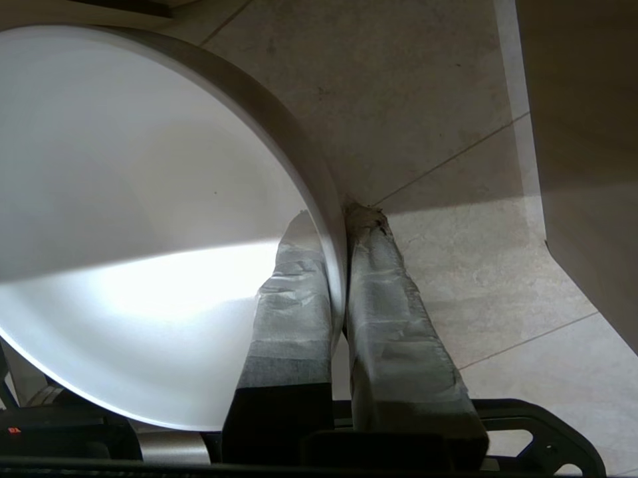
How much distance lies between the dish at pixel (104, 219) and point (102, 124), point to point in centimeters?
3.6 cm.
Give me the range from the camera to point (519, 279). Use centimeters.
67.1 cm.
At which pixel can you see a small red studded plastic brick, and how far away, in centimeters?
I can't see the small red studded plastic brick here.
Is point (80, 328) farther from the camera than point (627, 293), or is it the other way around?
Point (627, 293).
